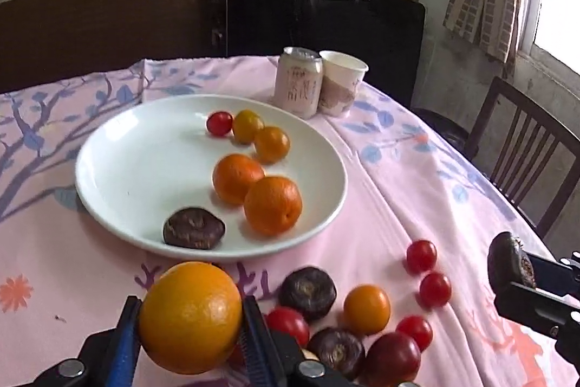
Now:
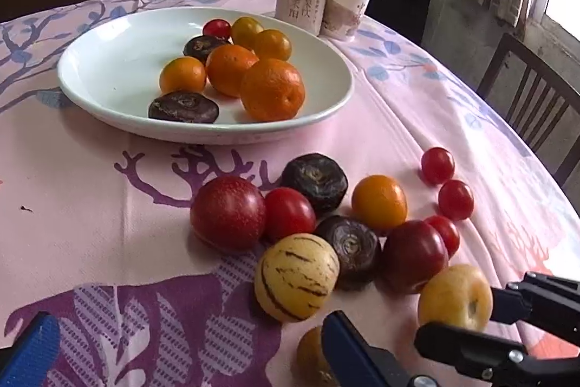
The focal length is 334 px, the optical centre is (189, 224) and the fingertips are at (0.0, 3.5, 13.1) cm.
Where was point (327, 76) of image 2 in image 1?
[323, 177]
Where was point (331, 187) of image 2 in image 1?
[322, 299]
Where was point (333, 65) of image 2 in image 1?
[328, 164]
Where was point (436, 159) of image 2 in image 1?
[420, 252]
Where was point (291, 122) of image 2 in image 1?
[289, 243]
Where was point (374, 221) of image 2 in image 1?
[361, 327]
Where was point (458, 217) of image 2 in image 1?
[437, 305]
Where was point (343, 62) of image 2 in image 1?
[337, 157]
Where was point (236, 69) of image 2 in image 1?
[241, 182]
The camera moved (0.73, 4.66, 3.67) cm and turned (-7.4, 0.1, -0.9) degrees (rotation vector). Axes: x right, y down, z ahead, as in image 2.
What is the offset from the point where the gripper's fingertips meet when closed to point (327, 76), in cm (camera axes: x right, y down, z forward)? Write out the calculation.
Same point in image 1: (323, 177)
Lens distortion: too large to triangulate
Estimated depth ≈ 26.4 cm
Right of the camera ≈ 12.5 cm
Down from the camera ≈ -13.4 cm
From the fingertips = (right, down, depth) - fingertips = (12.5, -13.4, 26.4) - (0.0, 3.5, 13.1) = (12.5, -16.9, 13.3) cm
Would closing now pinch that exact spot? no
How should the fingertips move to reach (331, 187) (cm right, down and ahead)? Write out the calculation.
Same point in image 1: (322, 299)
Lens distortion: too large to triangulate
Estimated depth ≈ 17.8 cm
Right of the camera ≈ 8.1 cm
Down from the camera ≈ -2.1 cm
From the fingertips = (right, down, depth) - fingertips = (8.1, -2.1, 17.8) - (0.0, 3.5, 13.1) = (8.1, -5.6, 4.7) cm
Would closing now pinch that exact spot? no
